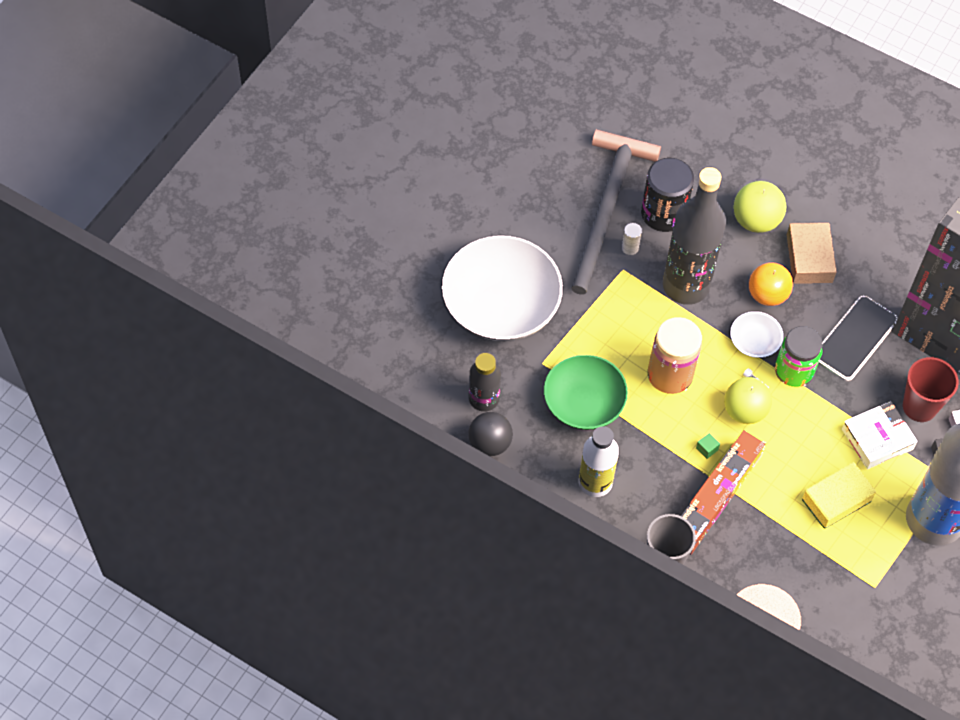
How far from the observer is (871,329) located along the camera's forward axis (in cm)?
293.3

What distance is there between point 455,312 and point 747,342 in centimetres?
45.7

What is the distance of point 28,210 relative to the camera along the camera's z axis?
241.6 centimetres

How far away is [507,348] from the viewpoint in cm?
291.4

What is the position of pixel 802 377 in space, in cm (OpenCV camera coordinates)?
(49.1, 2.7, 285.3)

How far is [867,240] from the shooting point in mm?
3023

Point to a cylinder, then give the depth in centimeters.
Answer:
(631,239), 296.0 centimeters

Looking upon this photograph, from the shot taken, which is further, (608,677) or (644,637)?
(608,677)

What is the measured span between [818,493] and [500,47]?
0.97m

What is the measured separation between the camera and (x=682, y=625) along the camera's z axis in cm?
228.5

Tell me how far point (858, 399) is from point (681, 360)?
30.5 cm

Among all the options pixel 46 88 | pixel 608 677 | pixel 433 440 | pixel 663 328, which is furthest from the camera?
pixel 46 88

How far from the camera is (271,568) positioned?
303.7 centimetres

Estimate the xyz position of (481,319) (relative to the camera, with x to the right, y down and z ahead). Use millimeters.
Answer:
(2, -63, 2932)

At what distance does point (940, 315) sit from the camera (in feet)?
9.27

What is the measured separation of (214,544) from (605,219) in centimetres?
83.9

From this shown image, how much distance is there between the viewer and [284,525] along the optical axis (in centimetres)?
282.8

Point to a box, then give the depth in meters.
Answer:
(811, 253), 2.969 meters

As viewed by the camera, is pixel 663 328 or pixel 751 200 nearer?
pixel 663 328
